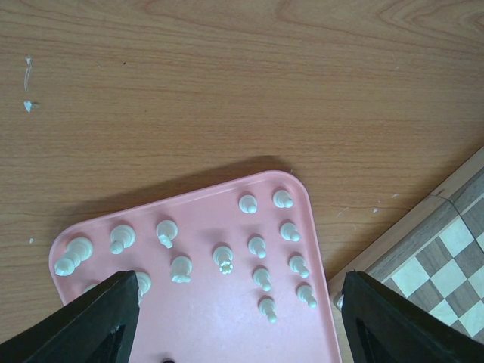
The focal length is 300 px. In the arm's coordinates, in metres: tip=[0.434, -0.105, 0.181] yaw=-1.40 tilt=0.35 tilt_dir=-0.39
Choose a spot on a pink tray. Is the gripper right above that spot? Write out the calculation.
Pink tray: pixel (207, 319)
Going straight down, the gripper lands at: (205, 197)
Gap right in the picture ≈ 0.000 m
Gap up in the picture ≈ -0.117 m
Picture right, in the arm's axes = (cos(yaw), sin(yaw)) = (cos(-1.40), sin(-1.40)) = (0.170, -0.985)
Picture up, in the arm's axes = (-sin(yaw), cos(yaw)) = (0.985, 0.170)
Move = gap right × picture right + gap up × picture up = 0.000 × (0.170, -0.985) + (-0.117) × (0.985, 0.170) = (-0.115, -0.020) m
Goal = tip + move = (0.434, -0.105) + (-0.115, -0.020) = (0.319, -0.125) m
Distance to move = √((-0.115)² + (-0.020)²) = 0.117 m
Lined up (within 0.02 m)? 0.117 ≥ 0.02, so no
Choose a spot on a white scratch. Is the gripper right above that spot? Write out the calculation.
White scratch: pixel (27, 58)
Going straight down, the gripper lands at: (205, 197)
Gap right in the picture ≈ -0.130 m
Gap up in the picture ≈ 0.109 m
Picture right, in the arm's axes = (cos(yaw), sin(yaw)) = (cos(-1.40), sin(-1.40)) = (0.170, -0.985)
Picture up, in the arm's axes = (-sin(yaw), cos(yaw)) = (0.985, 0.170)
Move = gap right × picture right + gap up × picture up = -0.130 × (0.170, -0.985) + 0.109 × (0.985, 0.170) = (0.085, 0.147) m
Goal = tip + move = (0.434, -0.105) + (0.085, 0.147) = (0.519, 0.042) m
Distance to move = √(0.085² + 0.147²) = 0.170 m
Lined up (within 0.02 m)? 0.170 ≥ 0.02, so no
